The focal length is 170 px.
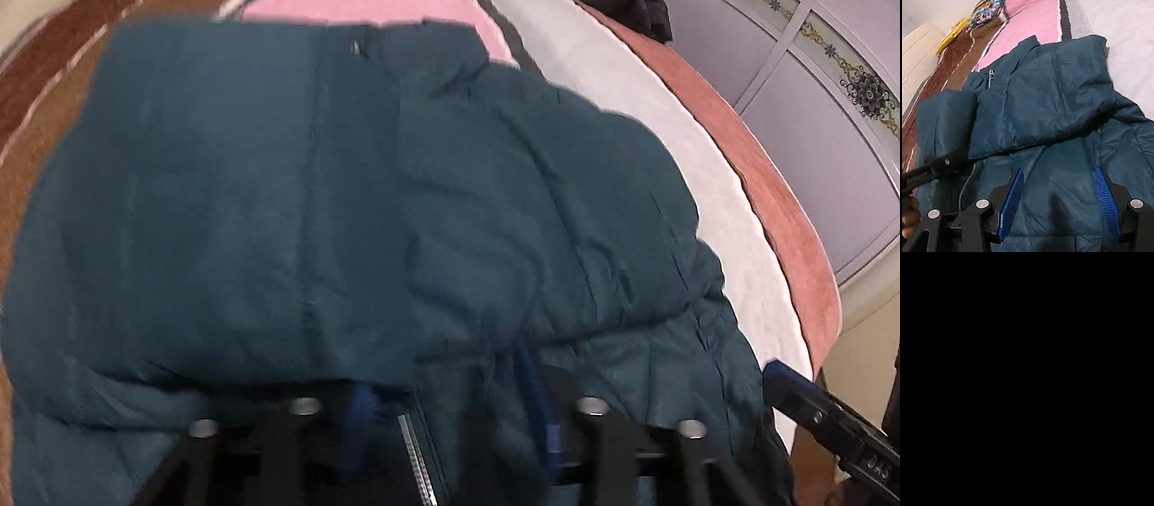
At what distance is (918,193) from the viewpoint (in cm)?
33.2

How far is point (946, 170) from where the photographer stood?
227 millimetres

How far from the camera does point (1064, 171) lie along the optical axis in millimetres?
162

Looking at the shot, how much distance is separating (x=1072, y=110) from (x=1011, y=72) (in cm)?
22.3

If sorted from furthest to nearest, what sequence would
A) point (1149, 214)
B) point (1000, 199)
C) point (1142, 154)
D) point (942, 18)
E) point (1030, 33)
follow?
point (942, 18), point (1030, 33), point (1142, 154), point (1000, 199), point (1149, 214)

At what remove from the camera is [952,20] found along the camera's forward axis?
1.238 metres

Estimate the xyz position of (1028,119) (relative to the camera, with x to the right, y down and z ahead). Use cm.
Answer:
(0.0, -0.7, 20.2)

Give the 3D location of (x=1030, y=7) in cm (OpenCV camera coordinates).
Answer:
(-2.1, -69.0, 83.2)

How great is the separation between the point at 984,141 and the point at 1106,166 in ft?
0.563

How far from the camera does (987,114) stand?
0.886 feet

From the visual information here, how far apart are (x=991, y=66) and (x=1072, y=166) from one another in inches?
14.17

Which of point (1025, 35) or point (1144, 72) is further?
point (1025, 35)

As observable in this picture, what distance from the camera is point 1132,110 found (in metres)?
0.146

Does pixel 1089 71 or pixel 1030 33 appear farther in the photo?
pixel 1030 33

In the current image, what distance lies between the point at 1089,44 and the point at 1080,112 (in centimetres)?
11.8

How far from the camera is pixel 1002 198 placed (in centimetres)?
8.6

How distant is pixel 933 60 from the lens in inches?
48.06

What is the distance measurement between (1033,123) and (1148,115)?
0.126 meters

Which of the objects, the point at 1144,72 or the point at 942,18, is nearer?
the point at 1144,72

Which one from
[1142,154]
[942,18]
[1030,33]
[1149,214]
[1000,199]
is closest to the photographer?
[1149,214]

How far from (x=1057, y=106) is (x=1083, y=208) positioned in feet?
0.348

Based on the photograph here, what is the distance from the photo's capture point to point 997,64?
0.406m

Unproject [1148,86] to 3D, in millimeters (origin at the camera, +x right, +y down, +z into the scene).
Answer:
(138, -49, 161)
